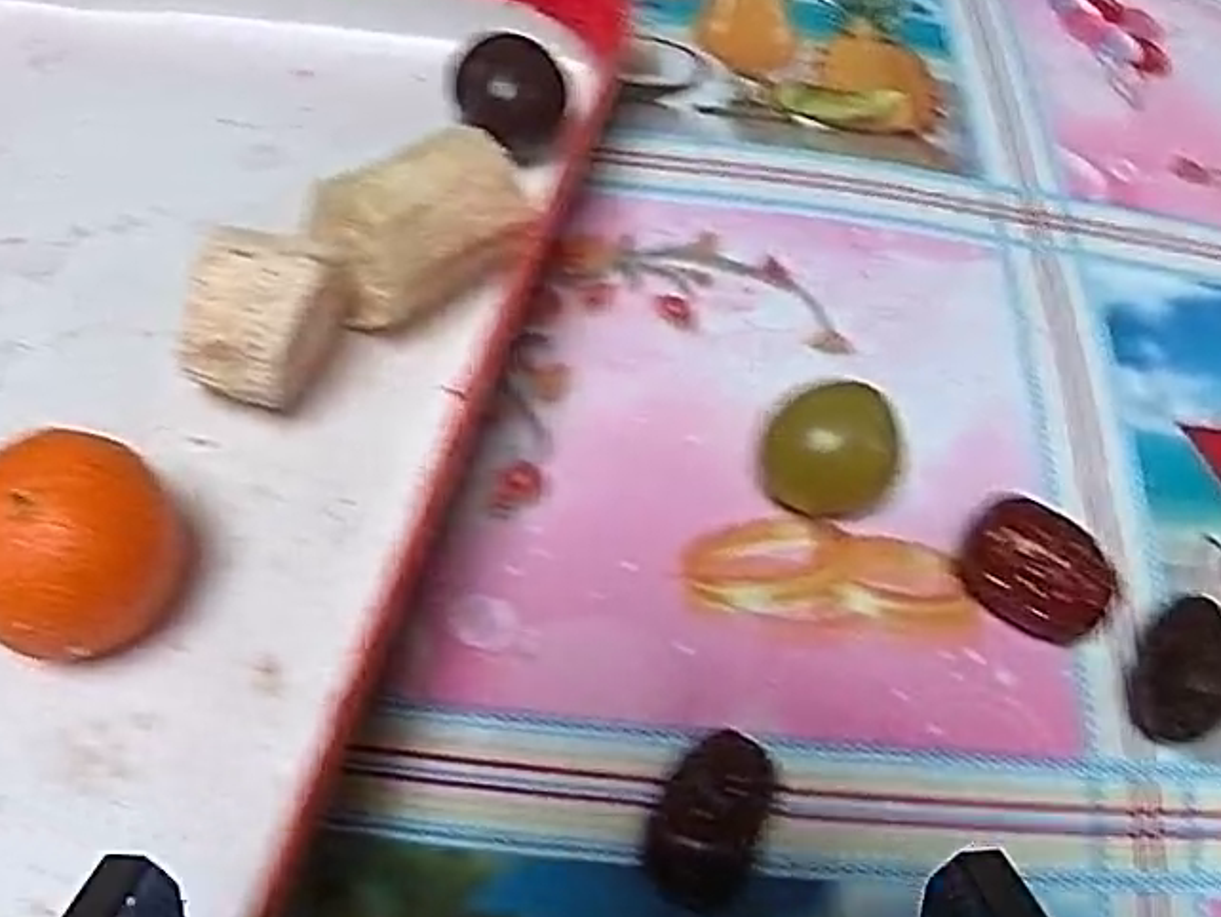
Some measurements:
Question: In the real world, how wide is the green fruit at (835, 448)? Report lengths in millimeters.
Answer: About 25 millimeters across.

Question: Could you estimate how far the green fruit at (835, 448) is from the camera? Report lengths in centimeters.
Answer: 19.6 centimeters, roughly.

